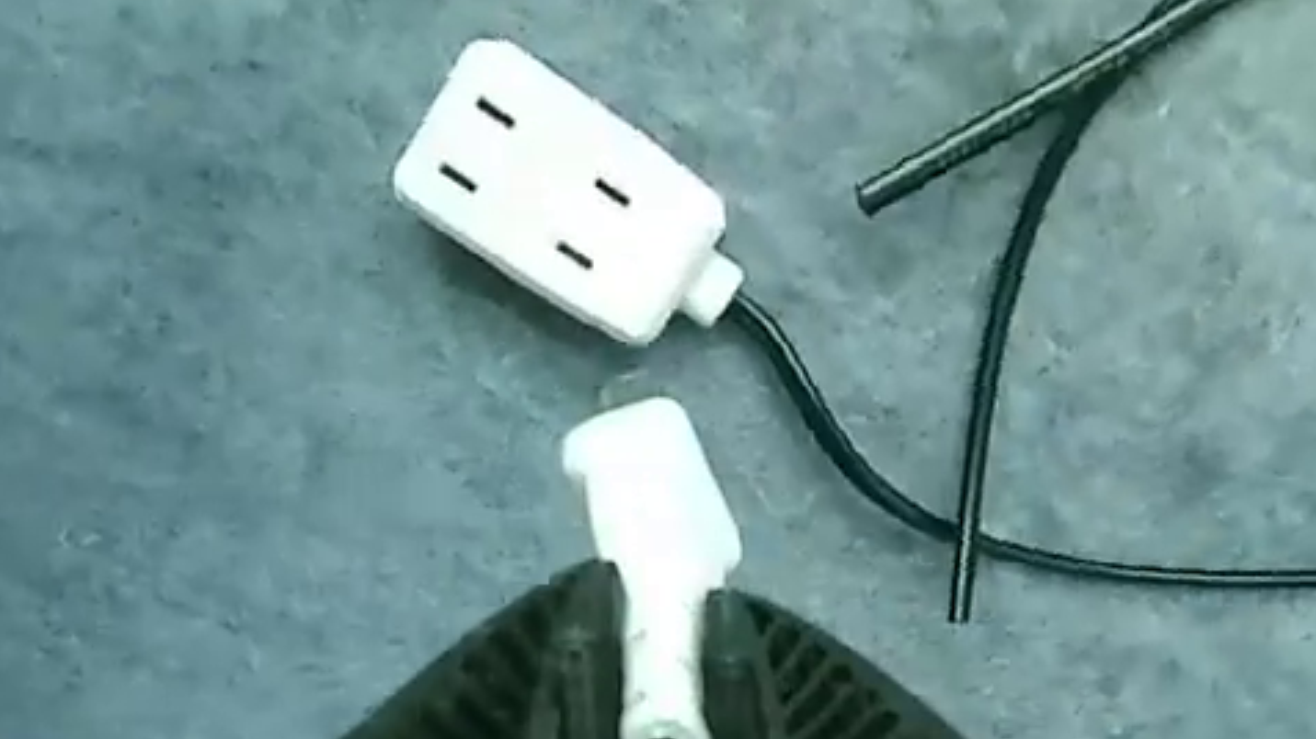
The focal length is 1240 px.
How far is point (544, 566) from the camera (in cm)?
23.6
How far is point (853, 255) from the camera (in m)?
0.22
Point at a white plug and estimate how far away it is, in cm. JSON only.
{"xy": [520, 166], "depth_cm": 19.9}
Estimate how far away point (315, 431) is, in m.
0.23
